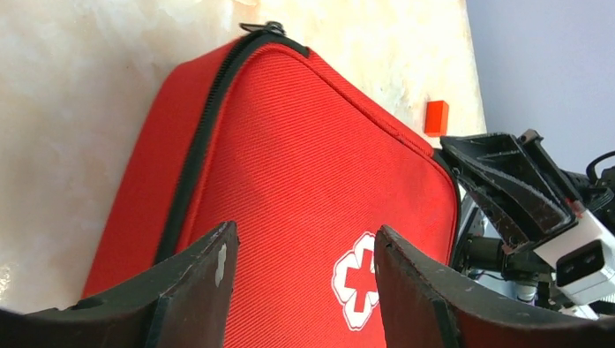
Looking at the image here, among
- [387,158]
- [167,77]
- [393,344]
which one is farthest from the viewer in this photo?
[387,158]

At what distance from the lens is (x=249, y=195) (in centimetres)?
20.0

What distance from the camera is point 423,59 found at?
1.891 feet

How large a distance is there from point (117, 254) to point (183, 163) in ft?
0.210

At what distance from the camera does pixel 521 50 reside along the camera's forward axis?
764 mm

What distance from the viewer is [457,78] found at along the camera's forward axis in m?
0.693

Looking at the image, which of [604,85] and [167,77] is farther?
[604,85]

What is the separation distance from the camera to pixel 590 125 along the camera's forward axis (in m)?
0.775

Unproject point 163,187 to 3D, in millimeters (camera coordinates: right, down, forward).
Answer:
(-72, 7, 189)

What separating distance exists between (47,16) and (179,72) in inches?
2.89

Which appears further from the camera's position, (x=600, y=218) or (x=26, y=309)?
(x=600, y=218)

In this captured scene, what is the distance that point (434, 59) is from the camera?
61.1cm

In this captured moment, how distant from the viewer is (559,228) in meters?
0.322

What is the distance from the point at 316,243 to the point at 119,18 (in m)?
0.185

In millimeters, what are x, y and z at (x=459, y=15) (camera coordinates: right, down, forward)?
(272, -284, 691)

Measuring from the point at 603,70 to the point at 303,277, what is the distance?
77.7 centimetres

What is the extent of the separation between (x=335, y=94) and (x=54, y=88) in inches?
6.40

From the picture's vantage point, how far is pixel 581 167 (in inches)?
32.68

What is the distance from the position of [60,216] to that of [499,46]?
0.829m

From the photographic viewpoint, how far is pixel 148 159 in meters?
0.212

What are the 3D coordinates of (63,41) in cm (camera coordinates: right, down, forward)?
(-13.7, -7.4, 21.2)

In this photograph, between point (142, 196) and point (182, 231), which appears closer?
point (182, 231)

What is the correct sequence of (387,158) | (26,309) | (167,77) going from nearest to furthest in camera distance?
(26,309) < (167,77) < (387,158)
